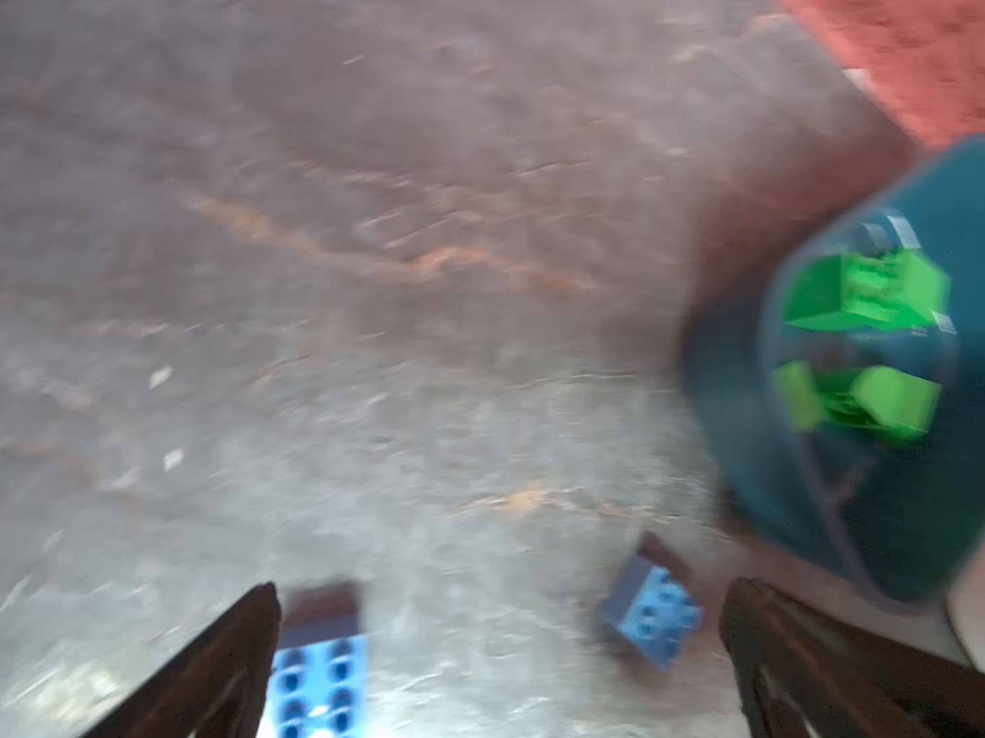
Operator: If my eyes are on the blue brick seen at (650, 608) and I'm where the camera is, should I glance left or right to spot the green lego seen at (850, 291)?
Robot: right
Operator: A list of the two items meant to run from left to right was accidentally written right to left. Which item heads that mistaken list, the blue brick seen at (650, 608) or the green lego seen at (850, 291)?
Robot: the green lego
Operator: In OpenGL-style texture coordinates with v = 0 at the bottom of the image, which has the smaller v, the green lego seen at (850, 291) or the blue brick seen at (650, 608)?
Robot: the blue brick
